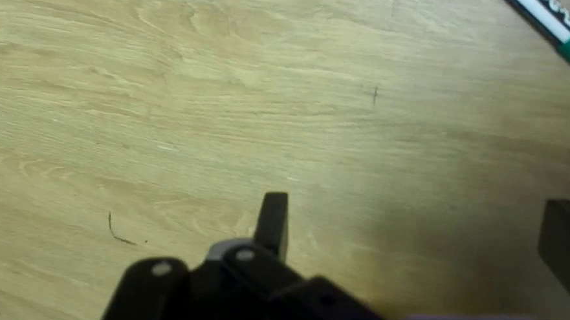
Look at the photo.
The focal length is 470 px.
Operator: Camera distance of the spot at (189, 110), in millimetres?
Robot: 402 millimetres
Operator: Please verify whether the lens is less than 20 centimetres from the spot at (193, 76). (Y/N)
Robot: N
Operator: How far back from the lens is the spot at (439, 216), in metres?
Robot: 0.351 metres
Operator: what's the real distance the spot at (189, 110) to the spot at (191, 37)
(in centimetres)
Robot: 5.9 centimetres
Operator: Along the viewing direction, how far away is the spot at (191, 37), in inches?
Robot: 15.0 inches
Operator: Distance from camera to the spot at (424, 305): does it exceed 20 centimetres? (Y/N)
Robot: Y
